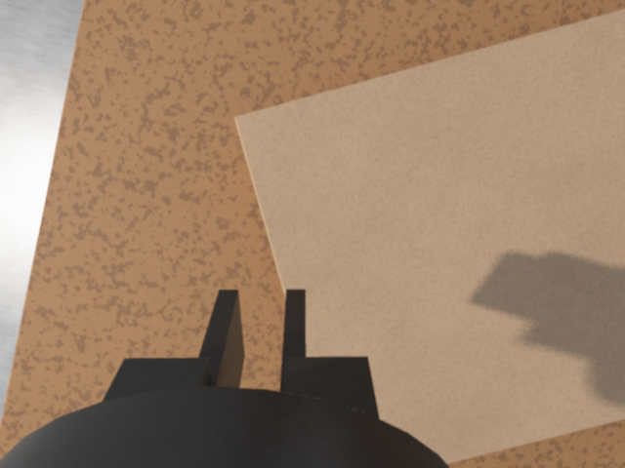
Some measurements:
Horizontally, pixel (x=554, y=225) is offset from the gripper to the right.
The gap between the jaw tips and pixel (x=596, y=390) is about 155 millimeters.
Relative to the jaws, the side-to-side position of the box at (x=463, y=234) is 75 millimeters to the right.
